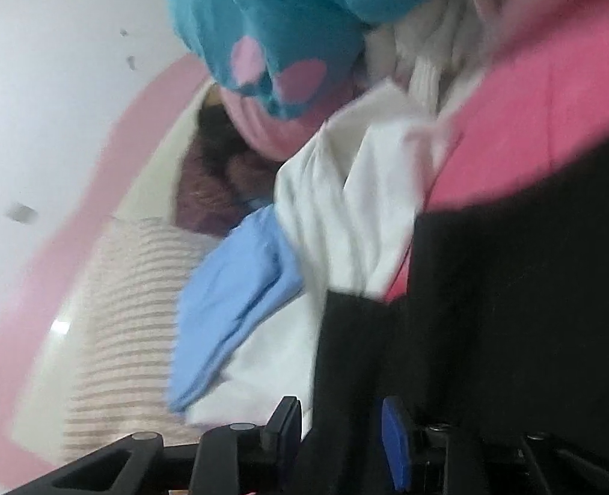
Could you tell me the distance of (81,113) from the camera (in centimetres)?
111.2

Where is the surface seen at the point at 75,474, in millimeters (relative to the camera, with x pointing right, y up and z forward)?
(-43, -40, 68)

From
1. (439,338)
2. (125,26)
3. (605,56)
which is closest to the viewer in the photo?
(439,338)

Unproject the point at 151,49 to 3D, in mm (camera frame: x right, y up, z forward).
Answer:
(-465, 605, 1218)

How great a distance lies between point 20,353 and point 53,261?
0.775 ft

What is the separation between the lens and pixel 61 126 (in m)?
1.09

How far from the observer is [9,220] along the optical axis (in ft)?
3.24

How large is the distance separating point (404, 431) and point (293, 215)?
7.91 inches

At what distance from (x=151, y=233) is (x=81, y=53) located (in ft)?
3.55

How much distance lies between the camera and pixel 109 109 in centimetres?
113.0

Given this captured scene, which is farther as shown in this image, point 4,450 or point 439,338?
point 4,450

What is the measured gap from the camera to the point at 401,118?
0.27 m

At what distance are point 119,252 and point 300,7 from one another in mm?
278

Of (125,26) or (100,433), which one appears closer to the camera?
(100,433)

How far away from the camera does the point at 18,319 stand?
0.93 metres

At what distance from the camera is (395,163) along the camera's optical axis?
0.26 meters

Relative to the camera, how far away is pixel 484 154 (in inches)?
9.07

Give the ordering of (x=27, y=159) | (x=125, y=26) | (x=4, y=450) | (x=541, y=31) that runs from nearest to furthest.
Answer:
1. (x=541, y=31)
2. (x=4, y=450)
3. (x=27, y=159)
4. (x=125, y=26)

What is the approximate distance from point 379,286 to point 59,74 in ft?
4.23

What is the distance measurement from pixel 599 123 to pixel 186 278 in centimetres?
33.3

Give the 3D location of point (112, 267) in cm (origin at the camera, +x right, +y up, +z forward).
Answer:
(-18.7, -1.5, 41.3)

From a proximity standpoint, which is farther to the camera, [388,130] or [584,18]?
[388,130]

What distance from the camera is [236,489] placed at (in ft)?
0.22
